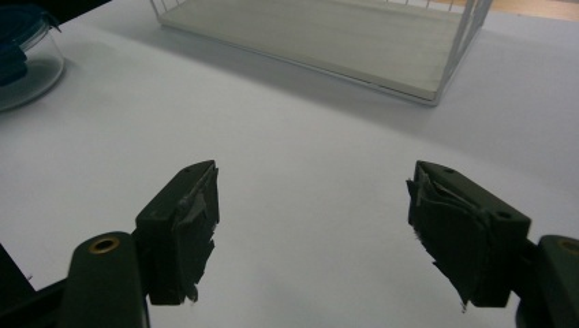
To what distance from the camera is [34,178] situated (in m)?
0.262

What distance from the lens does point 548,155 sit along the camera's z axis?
0.731ft

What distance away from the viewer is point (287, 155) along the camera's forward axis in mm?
250

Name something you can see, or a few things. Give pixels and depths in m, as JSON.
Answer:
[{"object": "container", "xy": [23, 55], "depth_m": 0.305}]

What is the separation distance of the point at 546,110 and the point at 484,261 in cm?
26.3

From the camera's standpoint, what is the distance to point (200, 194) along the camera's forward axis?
8.4 cm

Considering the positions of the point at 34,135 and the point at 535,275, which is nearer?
the point at 535,275

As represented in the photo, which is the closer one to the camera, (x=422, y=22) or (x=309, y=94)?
(x=309, y=94)

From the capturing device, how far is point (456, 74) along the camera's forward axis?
0.293 meters

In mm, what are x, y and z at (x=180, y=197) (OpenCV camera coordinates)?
(-28, 9, 76)

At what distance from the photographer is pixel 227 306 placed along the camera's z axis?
178 mm

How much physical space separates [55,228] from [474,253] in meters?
0.274

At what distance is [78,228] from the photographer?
0.735ft

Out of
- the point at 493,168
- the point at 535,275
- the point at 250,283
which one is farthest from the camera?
the point at 493,168

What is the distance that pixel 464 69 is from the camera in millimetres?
296

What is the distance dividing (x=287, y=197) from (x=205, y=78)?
188 mm

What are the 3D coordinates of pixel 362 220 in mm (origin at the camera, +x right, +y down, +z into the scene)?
(51, 39, 205)

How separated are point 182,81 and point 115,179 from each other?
139 millimetres
